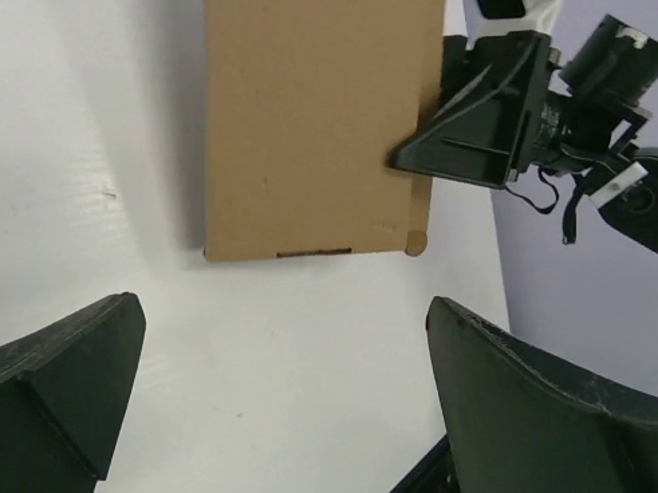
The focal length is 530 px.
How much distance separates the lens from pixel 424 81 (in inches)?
12.59

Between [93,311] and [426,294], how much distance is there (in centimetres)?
48.7

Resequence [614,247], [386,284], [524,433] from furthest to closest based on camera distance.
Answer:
[614,247]
[386,284]
[524,433]

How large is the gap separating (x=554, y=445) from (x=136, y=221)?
268 millimetres

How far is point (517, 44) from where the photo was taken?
333 millimetres

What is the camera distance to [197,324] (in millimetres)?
327

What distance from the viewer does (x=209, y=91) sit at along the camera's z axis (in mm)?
272

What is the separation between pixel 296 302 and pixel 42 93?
0.738 feet

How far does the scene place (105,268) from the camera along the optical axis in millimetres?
280

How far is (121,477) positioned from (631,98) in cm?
40.6

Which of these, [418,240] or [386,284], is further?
[386,284]

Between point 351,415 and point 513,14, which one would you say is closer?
point 513,14

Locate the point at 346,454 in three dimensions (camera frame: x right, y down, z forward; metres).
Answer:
(0.014, 0.173, 0.438)

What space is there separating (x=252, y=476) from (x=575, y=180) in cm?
32.2

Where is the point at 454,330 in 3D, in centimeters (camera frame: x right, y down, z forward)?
(2.9, 1.9, 12.3)

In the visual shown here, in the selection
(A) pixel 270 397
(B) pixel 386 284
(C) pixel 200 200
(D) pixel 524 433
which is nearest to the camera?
(D) pixel 524 433

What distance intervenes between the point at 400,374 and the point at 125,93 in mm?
361

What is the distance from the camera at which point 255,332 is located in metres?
0.36

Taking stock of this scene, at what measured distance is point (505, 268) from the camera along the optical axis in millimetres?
794

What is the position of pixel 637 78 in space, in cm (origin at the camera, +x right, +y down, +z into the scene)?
(20.7, -11.4, 36.2)

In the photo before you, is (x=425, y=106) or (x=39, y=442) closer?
(x=39, y=442)

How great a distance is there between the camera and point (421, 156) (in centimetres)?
31.9

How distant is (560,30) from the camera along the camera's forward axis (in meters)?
0.71
